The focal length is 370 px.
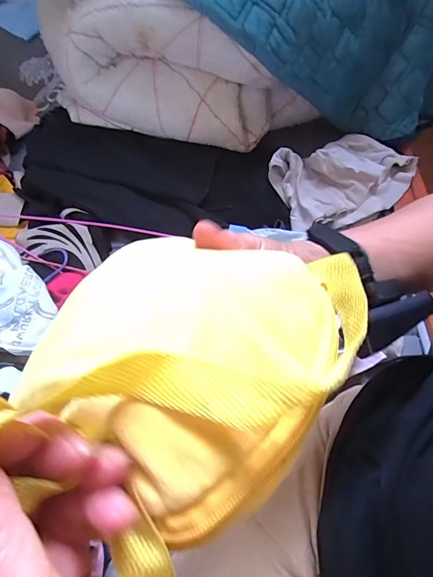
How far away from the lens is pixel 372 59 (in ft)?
2.150

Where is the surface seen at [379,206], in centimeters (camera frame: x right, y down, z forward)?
(28.7, -14.4, 66.2)

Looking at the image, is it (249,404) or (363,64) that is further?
(363,64)

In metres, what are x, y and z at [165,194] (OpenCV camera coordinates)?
(-0.095, -0.174, 0.685)

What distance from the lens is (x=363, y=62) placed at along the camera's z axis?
655 millimetres

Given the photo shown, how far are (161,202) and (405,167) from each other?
1.520 ft

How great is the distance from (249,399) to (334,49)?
693 mm

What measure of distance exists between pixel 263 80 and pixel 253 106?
0.050m

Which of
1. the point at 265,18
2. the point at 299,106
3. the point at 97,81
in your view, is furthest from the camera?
the point at 299,106

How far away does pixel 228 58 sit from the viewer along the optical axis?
65.2 centimetres

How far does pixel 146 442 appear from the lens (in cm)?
13.7

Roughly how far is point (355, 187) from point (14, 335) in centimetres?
62.1

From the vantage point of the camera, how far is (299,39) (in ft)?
1.998

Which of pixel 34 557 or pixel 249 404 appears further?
pixel 249 404

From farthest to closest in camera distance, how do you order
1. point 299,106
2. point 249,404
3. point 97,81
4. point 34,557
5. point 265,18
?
point 299,106
point 97,81
point 265,18
point 249,404
point 34,557

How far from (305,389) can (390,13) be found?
751mm

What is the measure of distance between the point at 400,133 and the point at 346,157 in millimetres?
125

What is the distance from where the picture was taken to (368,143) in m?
0.734

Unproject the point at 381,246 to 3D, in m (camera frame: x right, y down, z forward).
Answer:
(0.134, -0.034, 0.304)

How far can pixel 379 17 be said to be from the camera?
629mm

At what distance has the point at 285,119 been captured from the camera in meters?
0.788

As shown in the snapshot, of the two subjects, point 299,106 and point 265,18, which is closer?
point 265,18

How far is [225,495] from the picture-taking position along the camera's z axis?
0.448 feet
